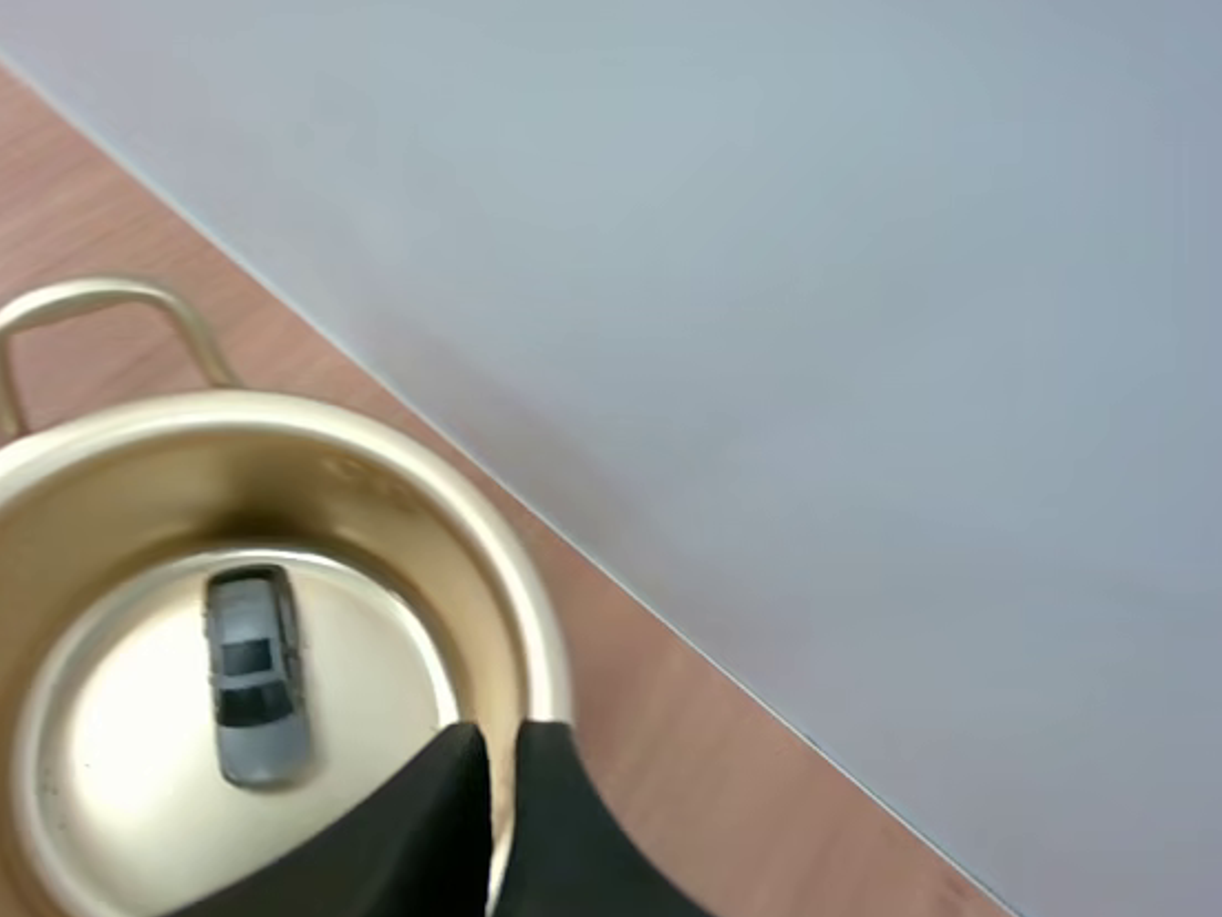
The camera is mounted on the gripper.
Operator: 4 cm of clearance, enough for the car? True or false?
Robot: true
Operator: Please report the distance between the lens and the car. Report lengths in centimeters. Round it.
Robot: 26 cm from the camera.
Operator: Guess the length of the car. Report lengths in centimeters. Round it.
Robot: Best guess, 7 cm.
